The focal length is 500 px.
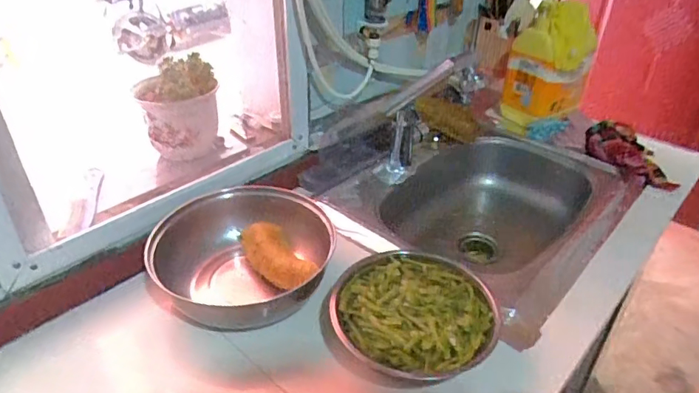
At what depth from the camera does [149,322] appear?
721 mm

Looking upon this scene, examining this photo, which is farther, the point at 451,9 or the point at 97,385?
the point at 451,9

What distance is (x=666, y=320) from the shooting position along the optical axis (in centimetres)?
170.3

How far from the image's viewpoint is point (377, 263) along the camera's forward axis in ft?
2.441

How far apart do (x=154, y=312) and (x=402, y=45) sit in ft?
2.899

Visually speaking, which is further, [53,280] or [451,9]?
[451,9]

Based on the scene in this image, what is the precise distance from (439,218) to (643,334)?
0.972 meters

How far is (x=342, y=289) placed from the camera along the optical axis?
2.321ft

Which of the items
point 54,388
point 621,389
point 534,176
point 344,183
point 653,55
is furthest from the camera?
point 653,55

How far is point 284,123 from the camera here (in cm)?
105.7

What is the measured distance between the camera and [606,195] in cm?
97.0

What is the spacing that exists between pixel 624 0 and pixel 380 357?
2.264m

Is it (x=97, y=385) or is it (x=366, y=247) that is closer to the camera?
(x=97, y=385)

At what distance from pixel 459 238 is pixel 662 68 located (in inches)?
74.45

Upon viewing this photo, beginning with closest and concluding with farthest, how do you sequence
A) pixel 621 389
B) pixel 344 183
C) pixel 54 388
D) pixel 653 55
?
pixel 54 388
pixel 344 183
pixel 621 389
pixel 653 55

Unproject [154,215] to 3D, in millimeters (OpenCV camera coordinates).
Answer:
(-308, 30, 784)

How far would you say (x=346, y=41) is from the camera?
0.984 meters

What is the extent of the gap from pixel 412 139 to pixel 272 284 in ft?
1.597

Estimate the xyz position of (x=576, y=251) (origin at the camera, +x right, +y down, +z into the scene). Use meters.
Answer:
(0.387, 0.094, 0.848)

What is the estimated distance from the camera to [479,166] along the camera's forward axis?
1.196m

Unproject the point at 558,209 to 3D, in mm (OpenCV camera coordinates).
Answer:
(493, 31, 1176)

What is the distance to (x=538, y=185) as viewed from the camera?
3.892 feet

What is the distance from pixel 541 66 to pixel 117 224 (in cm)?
94.5
